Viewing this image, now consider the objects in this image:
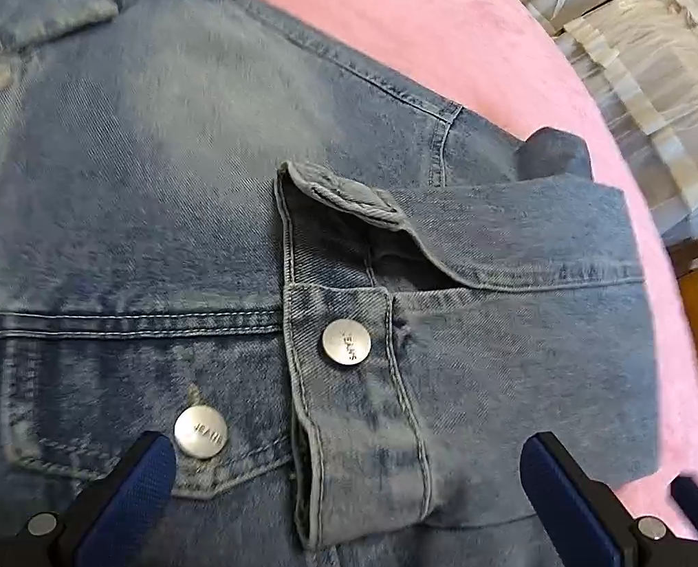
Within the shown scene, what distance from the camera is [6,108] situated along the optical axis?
0.425 feet

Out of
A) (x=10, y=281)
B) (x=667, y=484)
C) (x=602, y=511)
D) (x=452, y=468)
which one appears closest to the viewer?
(x=602, y=511)

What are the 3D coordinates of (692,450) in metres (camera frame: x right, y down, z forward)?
(0.355, 0.161, 0.303)

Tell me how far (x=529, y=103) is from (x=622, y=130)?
0.77 metres

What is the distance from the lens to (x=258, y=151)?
7.27 inches

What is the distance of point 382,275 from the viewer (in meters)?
0.18

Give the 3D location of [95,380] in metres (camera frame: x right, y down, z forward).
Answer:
(-0.081, 0.029, 0.115)

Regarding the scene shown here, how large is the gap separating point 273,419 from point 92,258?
0.09 metres

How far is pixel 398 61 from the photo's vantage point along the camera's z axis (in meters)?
0.29

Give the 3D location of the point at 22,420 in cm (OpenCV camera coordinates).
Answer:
(-10.2, 4.0, 9.8)

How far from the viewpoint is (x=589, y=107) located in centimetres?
50.6

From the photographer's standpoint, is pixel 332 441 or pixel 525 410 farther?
pixel 525 410

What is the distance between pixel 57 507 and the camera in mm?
94

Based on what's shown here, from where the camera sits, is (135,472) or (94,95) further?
(94,95)

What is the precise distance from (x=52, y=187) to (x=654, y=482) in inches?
16.67

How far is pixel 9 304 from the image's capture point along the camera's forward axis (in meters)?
0.11

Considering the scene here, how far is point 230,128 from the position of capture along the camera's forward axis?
0.18 metres

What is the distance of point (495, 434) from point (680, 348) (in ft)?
1.18

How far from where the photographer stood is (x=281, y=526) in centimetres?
12.4

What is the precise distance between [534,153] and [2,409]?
309 mm

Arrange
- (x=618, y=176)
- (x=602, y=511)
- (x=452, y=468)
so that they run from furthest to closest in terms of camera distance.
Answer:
(x=618, y=176) > (x=452, y=468) > (x=602, y=511)

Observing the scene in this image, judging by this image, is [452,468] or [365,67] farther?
[365,67]

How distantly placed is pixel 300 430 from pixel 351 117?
17.1 cm
